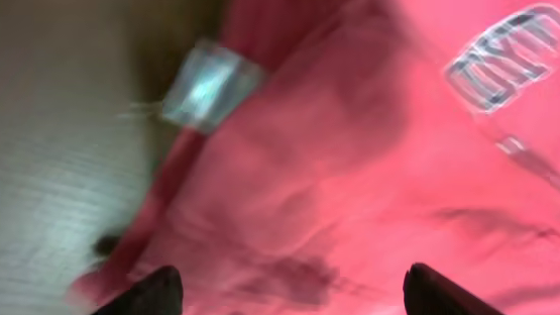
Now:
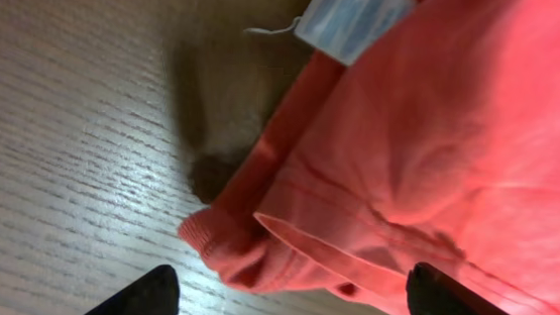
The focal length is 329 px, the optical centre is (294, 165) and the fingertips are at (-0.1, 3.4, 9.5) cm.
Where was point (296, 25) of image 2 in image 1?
[163, 107]
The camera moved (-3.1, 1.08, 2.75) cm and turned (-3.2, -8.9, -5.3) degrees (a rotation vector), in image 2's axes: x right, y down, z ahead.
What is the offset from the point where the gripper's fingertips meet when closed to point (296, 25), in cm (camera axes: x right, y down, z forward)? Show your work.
Match in image 1: (163, 107)
Lens distortion: small
With the camera's turn undone = (163, 107) rotated by (3.2, 8.9, 5.3) degrees = (224, 82)
Shift in x = 224 − 296 = -72 px
Pixels from centre = 224 − 294 = -70 px
Depth = (focal length × move right − pixels from centre × move ahead) / shift = (329 × (-3.1) − (-70) × 2.75) / (-72) = (-1019.9 − (-192.5)) / (-72) = -827.4 / (-72) = 11.5 cm
Right of the camera = (x − centre x) × depth / focal length = (296 − 294) × 11.5 / 329 = 0.1 cm
Down from the camera = (y − centre y) × depth / focal length = (25 − 165) × 11.5 / 329 = -4.9 cm
Offset = (right, down, depth) − fingertips = (0.1, -4.9, 11.5) − (-0.1, 3.4, 9.5) = (0.2, -8.3, 2.0) cm
Would the fingertips close on that exact spot? no
